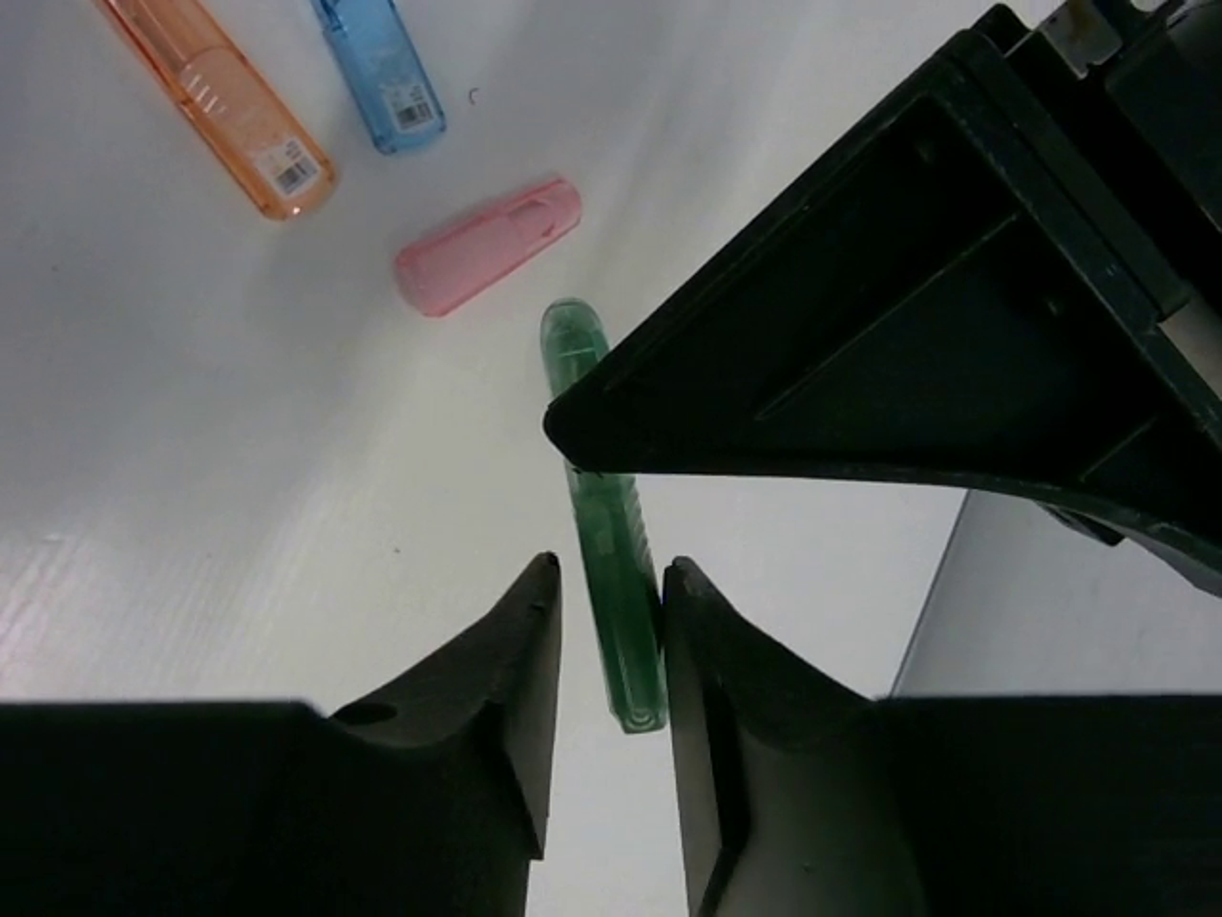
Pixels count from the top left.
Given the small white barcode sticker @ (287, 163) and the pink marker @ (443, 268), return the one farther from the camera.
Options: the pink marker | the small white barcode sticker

the pink marker

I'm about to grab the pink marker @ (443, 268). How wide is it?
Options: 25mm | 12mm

25mm

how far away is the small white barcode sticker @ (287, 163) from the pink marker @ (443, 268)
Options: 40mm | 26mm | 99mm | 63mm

63mm

